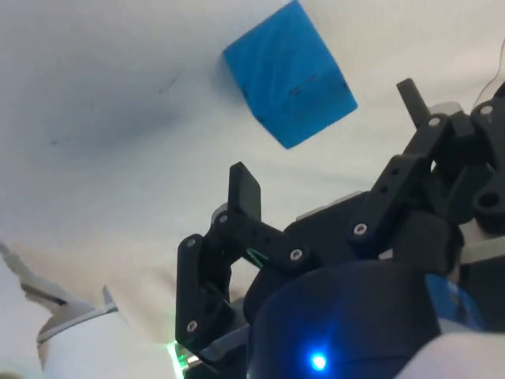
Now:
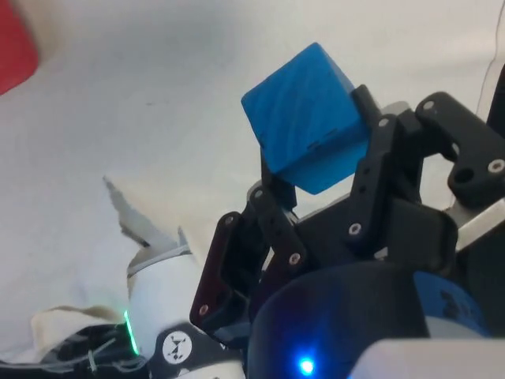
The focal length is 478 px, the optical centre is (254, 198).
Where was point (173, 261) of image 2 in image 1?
[97, 321]
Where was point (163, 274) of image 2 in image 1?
[85, 339]
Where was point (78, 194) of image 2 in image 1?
out of view
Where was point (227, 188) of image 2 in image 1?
[167, 234]
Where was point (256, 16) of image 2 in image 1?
[207, 26]
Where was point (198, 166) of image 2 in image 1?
[127, 214]
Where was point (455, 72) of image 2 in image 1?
[445, 93]
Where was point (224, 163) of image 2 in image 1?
[162, 208]
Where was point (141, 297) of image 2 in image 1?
[57, 369]
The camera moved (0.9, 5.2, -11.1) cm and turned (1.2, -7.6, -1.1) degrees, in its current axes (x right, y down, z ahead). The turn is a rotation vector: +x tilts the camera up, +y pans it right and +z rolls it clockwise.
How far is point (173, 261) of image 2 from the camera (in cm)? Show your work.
Match in image 1: (97, 321)
Lens distortion: small
Corrected for the turn = (97, 321) rotated by (-1.2, 7.6, 1.1) degrees = (162, 325)
Disparity in y = 325 − 261 = 64 px
Pixels from centre = 325 − 198 = 127 px
Depth = (focal length × move down − pixels from centre × move ahead) / disparity = (478 × 5.2 − 127 × (-11.1)) / 64 = (2485.6 − (-1409.7)) / 64 = 3895.3 / 64 = 60.9 cm
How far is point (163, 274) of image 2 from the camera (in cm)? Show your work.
Match in image 1: (85, 339)
Lens distortion: small
Corrected for the turn = (85, 339) rotated by (-1.2, 7.6, 1.1) degrees = (150, 342)
Disparity in y = 342 − 274 = 68 px
Pixels from centre = 342 − 198 = 144 px
Depth = (focal length × move down − pixels from centre × move ahead) / disparity = (478 × 5.2 − 144 × (-11.1)) / 68 = (2485.6 − (-1598.4)) / 68 = 4084 / 68 = 60.1 cm
